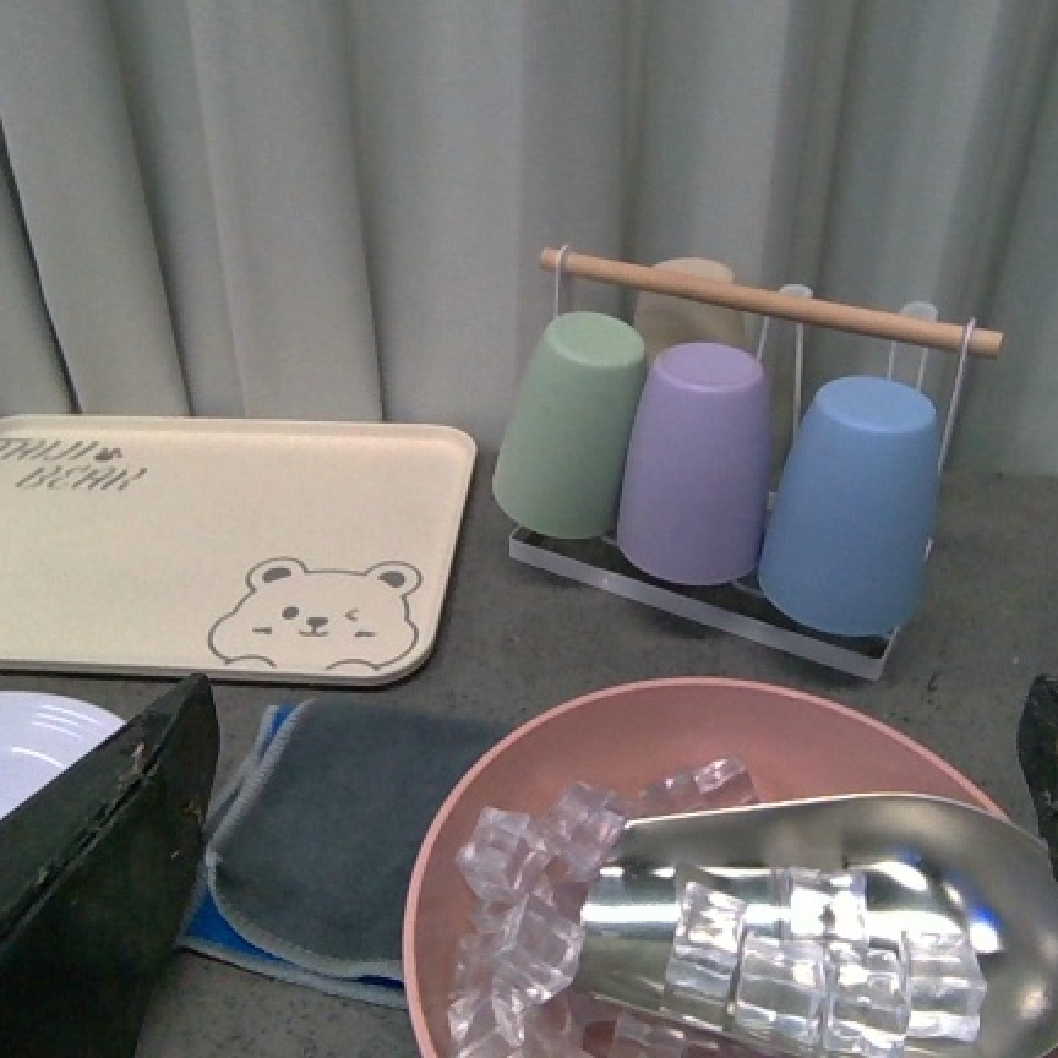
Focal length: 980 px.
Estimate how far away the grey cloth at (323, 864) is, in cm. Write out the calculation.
Physical size ≈ 12.9 cm
Edge pixels: (282, 978), (382, 706)
Size in the image = √((382 - 282)² + (978 - 706)²) = 290 px
Distance = focal length · physical size / size in the image = 980 · 12.9 / 290 = 43.6 cm
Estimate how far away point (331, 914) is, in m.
0.382
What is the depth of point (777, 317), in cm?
52.5
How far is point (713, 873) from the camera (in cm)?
31.2
